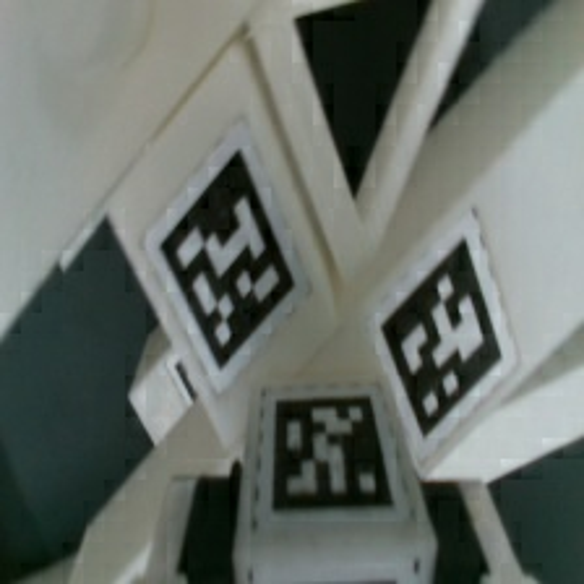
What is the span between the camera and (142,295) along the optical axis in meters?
0.189

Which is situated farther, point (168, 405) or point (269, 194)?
point (168, 405)

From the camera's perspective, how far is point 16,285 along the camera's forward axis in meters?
0.085

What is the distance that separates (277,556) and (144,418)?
0.128 m

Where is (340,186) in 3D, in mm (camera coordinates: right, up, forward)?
(10, 13, 92)

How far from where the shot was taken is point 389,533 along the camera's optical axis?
0.199 ft

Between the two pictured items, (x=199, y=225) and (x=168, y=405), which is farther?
(x=168, y=405)

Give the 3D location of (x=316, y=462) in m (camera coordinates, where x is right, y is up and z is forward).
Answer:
(0.003, -0.016, 0.068)

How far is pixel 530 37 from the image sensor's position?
0.097 m

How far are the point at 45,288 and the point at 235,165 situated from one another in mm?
147

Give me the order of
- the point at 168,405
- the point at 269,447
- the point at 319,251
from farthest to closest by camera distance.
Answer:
the point at 168,405 > the point at 319,251 > the point at 269,447

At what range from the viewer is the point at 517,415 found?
178mm

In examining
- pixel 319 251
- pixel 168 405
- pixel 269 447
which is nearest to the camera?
pixel 269 447

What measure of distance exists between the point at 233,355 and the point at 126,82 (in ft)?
0.123

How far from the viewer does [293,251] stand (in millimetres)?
86

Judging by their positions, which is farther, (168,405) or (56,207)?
(168,405)

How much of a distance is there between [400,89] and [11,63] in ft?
0.260

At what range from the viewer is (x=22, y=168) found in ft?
0.263

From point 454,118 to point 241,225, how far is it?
0.056 m

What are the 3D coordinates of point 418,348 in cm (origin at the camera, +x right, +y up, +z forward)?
(2.7, -0.8, 9.2)

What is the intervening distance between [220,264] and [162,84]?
22 mm

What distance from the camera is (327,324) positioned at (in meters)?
0.090

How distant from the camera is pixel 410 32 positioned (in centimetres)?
17.2
